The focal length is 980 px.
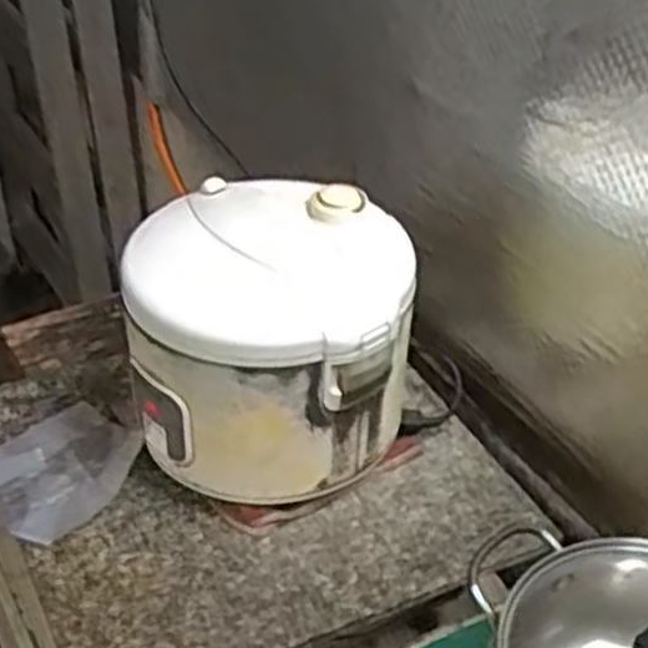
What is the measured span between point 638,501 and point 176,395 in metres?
0.452

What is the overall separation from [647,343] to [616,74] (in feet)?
0.751

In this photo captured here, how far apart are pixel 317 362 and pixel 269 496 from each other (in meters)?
0.164

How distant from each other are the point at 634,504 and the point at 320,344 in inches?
14.50

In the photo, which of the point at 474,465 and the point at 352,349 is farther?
the point at 474,465

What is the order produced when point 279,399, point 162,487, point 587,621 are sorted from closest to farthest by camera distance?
point 587,621 → point 279,399 → point 162,487

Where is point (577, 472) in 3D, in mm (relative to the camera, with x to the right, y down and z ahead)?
(264, 155, 1004)

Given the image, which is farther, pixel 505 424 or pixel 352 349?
pixel 505 424

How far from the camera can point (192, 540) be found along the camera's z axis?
90.6 centimetres

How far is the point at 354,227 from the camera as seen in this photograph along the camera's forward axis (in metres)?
0.912

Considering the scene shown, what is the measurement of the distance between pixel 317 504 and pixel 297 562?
66mm

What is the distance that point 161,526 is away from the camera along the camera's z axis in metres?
0.920

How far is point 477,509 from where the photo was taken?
0.950 metres

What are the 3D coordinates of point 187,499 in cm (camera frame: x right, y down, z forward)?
(-13.3, 17.2, 94.4)

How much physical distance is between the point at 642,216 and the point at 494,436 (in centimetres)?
33.3

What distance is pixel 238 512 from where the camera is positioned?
92.0 centimetres

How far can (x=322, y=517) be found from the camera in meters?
0.931

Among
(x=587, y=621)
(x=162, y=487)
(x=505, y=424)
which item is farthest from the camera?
(x=505, y=424)

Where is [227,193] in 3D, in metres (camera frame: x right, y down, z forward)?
(-0.087, -0.115, 0.900)

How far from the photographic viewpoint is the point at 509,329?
105.0 cm

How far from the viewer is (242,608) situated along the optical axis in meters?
0.844

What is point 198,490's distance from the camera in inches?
35.98
